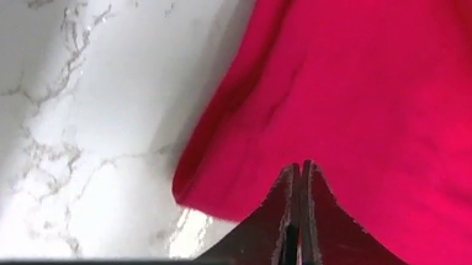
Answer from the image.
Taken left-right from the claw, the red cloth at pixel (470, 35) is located 6.8 cm right.
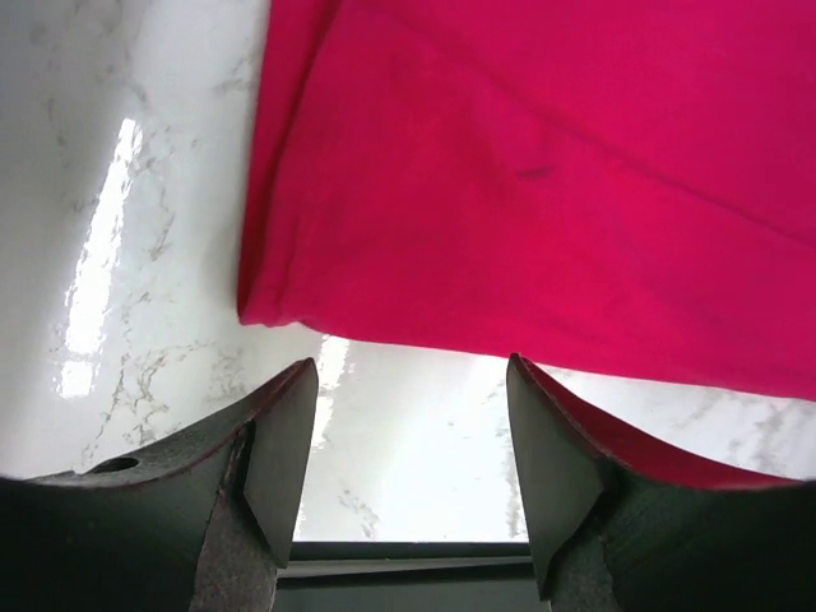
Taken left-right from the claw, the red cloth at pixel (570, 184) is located 8.3 cm right.
